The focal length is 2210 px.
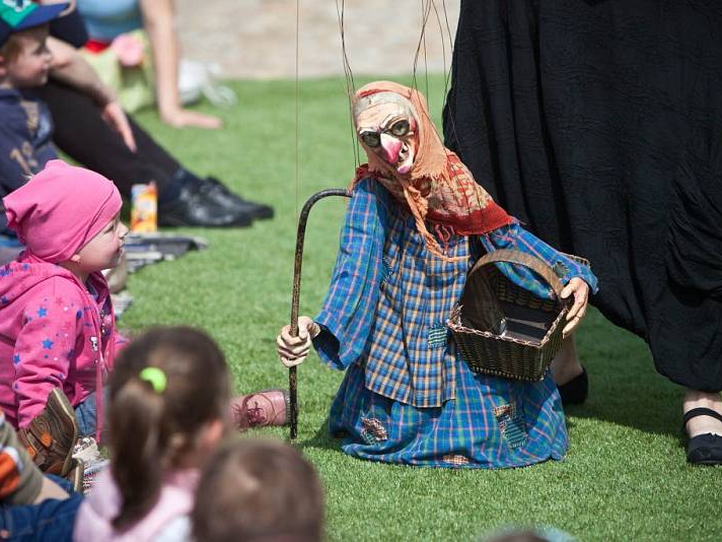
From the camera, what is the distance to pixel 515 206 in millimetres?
6520

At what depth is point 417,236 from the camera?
5.97 metres

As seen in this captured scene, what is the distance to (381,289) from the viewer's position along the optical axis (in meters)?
6.12

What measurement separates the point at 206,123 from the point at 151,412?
11.1 meters

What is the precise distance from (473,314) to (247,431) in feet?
2.89

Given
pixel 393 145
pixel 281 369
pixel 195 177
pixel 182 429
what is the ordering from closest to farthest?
pixel 182 429 < pixel 393 145 < pixel 281 369 < pixel 195 177

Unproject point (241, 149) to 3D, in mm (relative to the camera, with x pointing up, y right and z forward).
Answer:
(760, -747, 13882)

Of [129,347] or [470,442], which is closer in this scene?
[129,347]

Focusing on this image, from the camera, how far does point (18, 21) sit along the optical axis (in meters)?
9.08

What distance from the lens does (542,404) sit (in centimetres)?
626

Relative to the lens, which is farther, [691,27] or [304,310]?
[304,310]

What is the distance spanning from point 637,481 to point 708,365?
1.58ft

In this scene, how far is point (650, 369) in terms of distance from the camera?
7817 millimetres

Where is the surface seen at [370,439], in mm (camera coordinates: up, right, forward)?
(-475, 27, 6227)

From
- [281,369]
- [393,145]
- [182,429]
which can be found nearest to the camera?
[182,429]

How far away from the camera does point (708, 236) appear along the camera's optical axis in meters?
6.11

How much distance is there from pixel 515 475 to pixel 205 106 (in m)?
10.4

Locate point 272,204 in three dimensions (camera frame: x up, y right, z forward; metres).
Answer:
(0.36, -0.48, 11.94)

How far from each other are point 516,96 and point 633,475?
1.17 meters

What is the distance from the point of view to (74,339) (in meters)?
5.84

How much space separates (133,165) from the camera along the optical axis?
1116 centimetres

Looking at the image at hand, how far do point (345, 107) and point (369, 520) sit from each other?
414 inches

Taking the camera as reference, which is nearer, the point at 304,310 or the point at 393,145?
the point at 393,145
